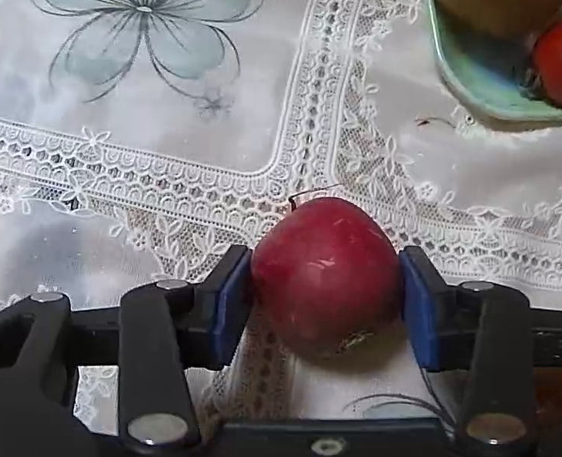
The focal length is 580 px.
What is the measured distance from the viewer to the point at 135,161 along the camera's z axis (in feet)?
0.576

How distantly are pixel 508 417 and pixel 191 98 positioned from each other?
0.145m

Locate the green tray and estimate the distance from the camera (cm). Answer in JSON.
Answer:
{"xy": [486, 78], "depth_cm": 19.6}

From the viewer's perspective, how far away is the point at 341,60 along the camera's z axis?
192 mm

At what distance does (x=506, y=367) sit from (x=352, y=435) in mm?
26

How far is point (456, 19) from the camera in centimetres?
19.6

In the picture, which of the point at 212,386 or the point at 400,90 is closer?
the point at 212,386

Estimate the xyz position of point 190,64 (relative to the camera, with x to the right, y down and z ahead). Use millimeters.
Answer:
(-31, -54, 184)

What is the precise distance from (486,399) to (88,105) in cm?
15.5

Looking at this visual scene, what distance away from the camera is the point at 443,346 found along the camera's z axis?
4.13 inches

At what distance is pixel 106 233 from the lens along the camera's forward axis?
17.0cm

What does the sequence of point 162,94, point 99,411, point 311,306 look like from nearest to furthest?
point 311,306
point 99,411
point 162,94

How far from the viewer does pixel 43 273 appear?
0.548 feet

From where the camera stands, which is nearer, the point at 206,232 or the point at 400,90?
the point at 206,232

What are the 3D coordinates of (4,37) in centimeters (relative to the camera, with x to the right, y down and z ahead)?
(-10.4, -6.6, 18.5)

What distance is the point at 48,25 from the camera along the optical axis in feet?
0.609

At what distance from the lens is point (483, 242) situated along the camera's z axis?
0.602 ft

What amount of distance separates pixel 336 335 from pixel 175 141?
0.267ft
